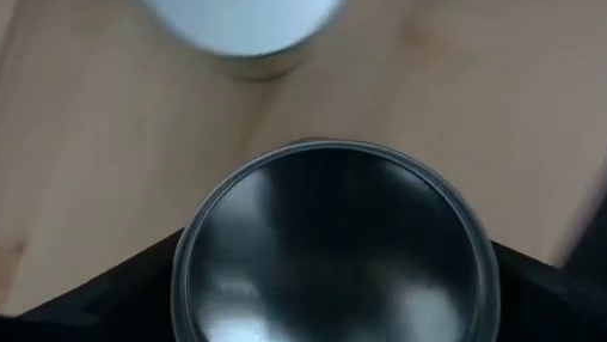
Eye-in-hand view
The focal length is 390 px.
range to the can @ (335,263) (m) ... 0.082
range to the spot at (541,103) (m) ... 0.232
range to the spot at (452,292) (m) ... 0.077
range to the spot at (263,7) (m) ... 0.114
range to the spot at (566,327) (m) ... 0.066
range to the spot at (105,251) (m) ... 0.216
